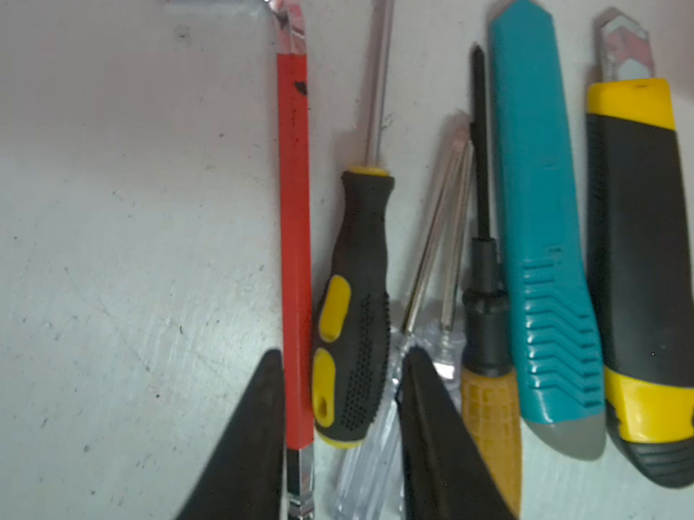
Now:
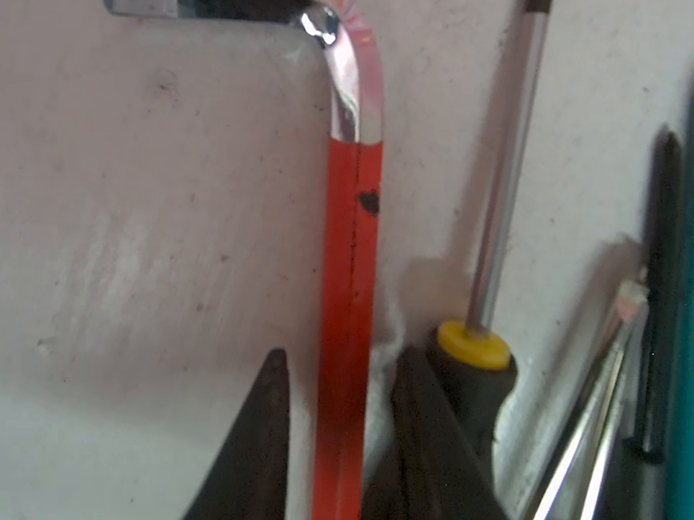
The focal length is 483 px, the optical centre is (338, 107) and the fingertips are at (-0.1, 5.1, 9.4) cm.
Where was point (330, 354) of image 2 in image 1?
[285, 181]
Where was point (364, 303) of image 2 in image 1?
[303, 147]
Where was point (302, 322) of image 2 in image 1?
[270, 173]
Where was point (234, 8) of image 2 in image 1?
out of view
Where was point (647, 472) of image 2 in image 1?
[485, 248]
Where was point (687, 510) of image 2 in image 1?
[512, 269]
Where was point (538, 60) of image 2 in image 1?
[391, 7]
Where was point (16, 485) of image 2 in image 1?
[99, 286]
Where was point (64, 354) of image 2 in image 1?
[128, 199]
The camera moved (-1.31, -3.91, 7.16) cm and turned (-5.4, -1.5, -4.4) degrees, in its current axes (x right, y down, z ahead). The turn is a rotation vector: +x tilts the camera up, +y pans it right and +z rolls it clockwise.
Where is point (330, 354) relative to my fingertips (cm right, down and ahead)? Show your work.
Same point in image 1: (285, 181)
Lens distortion: small
Corrected for the turn = (285, 181) rotated by (5.4, 1.5, 4.4) degrees = (294, 131)
Disparity in y = 131 − 354 = -223 px
Pixels from centre = 131 − 107 = 24 px
Depth = (focal length × move down − pixels from centre × move ahead) / disparity = (483 × (-3.91) − 24 × 7.16) / (-223) = (-1888.53 − 171.84) / (-223) = -2060.37 / (-223) = 9.2 cm
Right of the camera ≈ -0.1 cm
Down from the camera ≈ 4.4 cm
Offset = (right, down, depth) − fingertips = (-0.1, 4.4, 9.2) − (-0.1, 5.1, 9.4) = (0.0, -0.7, -0.2) cm
Between the fingers? yes
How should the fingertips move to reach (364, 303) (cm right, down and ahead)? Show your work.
Same point in image 1: (303, 147)
Lens distortion: small
Corrected for the turn = (303, 147) rotated by (5.4, 1.5, 4.4) degrees = (315, 99)
Disparity in y = 99 − 303 = -204 px
Pixels from centre = 99 − 107 = -8 px
Depth = (focal length × move down − pixels from centre × move ahead) / disparity = (483 × (-3.91) − (-8) × 7.16) / (-204) = (-1888.53 − (-57.28)) / (-204) = -1831.25 / (-204) = 9.0 cm
Right of the camera ≈ 0.5 cm
Down from the camera ≈ 3.4 cm
Offset = (right, down, depth) − fingertips = (0.5, 3.4, 9.0) − (-0.1, 5.1, 9.4) = (0.6, -1.7, -0.4) cm
Between the fingers? maybe
